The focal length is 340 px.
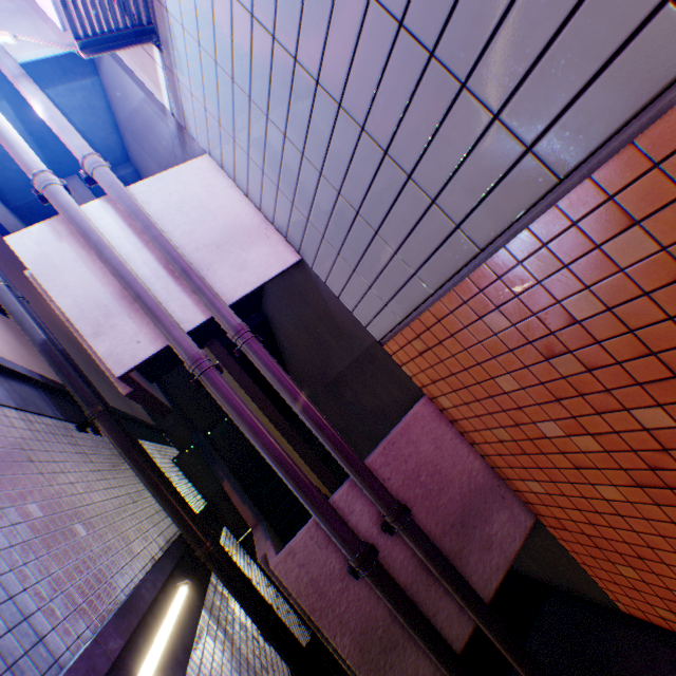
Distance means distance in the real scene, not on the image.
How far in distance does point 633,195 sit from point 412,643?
4.36 meters

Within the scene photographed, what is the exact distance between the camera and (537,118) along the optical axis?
1879mm

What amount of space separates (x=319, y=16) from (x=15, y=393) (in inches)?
182

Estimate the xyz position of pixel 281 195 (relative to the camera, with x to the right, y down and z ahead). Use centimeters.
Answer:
(-70, -175, 417)

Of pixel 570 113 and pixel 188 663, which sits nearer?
pixel 570 113

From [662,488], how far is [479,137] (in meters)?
3.08

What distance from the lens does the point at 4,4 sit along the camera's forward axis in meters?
4.85

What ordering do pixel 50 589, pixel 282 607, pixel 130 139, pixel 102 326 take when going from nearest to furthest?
pixel 50 589
pixel 102 326
pixel 130 139
pixel 282 607

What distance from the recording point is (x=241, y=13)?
2.93 meters

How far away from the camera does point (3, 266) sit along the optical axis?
8383mm

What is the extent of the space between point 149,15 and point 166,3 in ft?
1.54

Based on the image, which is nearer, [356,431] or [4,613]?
[4,613]

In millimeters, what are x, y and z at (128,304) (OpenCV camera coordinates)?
(-2423, -385, 3906)

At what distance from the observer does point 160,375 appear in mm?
6262

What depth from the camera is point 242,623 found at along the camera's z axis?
476 cm

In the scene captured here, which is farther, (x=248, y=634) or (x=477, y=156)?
(x=248, y=634)

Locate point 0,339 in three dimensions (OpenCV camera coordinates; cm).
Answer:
(-452, 2, 453)

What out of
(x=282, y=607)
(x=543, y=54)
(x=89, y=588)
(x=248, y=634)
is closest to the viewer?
(x=543, y=54)

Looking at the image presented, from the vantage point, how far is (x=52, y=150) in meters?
6.44

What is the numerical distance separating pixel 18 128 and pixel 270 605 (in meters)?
8.87

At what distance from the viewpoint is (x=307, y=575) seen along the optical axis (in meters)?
3.47

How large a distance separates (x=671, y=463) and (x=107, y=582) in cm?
445

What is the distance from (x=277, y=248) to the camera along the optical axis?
467 cm
